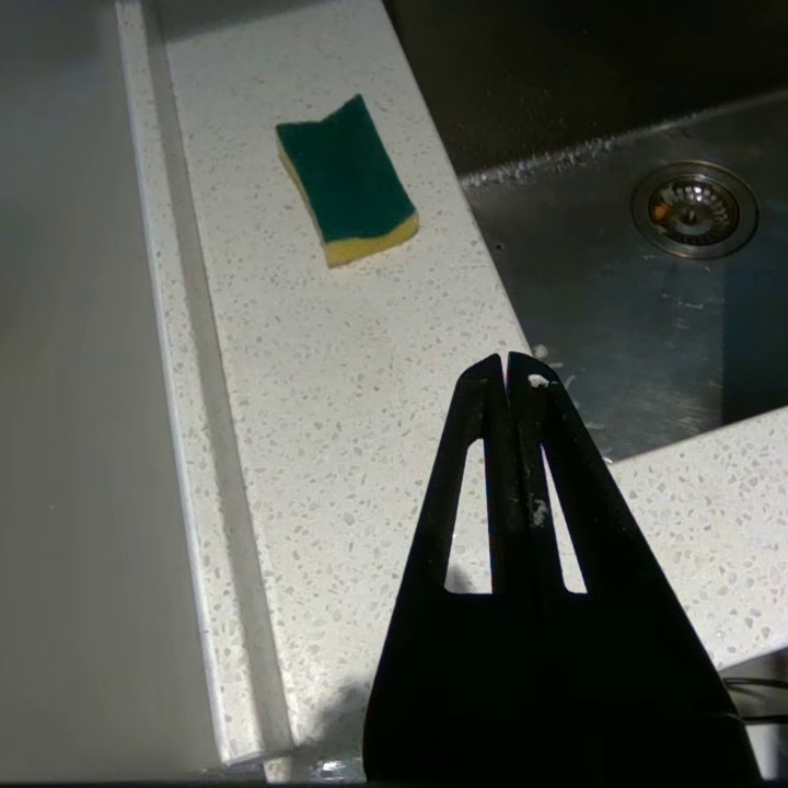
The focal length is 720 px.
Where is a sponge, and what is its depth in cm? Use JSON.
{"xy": [338, 162], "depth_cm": 39.6}
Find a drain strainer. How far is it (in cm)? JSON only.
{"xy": [693, 200], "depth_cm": 67.2}
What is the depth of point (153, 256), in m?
0.335
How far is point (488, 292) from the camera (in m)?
0.385
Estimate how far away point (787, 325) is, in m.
0.607
